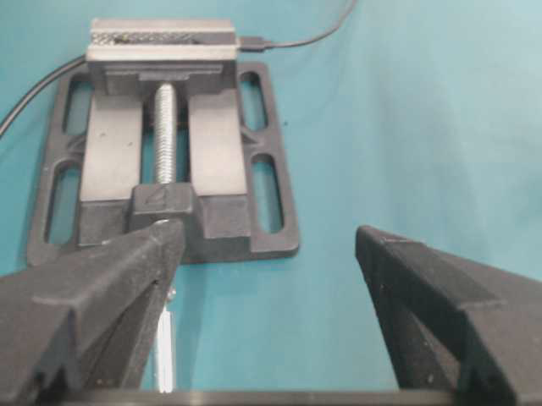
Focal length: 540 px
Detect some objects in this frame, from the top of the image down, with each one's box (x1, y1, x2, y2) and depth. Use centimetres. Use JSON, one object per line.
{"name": "black cable", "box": [240, 0, 357, 52], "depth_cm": 39.7}
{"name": "gray metal vise", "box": [27, 19, 299, 265], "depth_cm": 33.9}
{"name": "black cable", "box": [0, 55, 85, 139], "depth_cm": 38.5}

